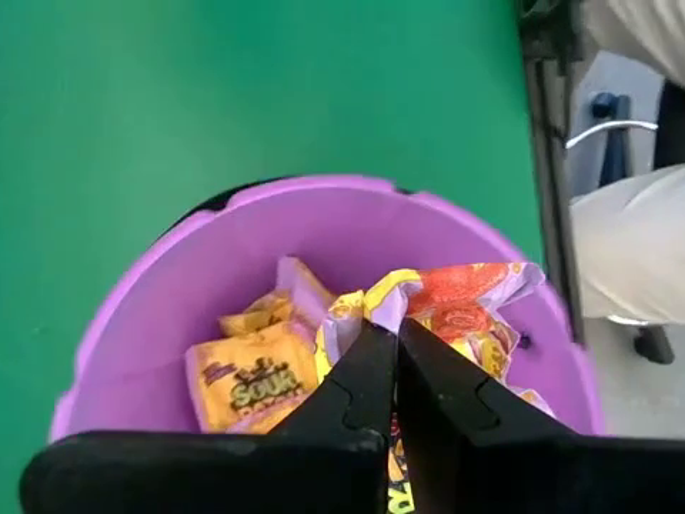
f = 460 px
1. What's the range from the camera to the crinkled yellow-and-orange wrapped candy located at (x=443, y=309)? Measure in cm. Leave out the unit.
11.6
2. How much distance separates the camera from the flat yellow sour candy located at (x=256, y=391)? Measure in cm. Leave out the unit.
23.1
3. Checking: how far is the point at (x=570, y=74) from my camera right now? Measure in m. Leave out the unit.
0.283
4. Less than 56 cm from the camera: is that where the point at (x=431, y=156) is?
yes
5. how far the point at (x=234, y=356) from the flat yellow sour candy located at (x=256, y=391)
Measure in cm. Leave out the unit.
2.1
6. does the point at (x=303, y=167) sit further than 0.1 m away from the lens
yes
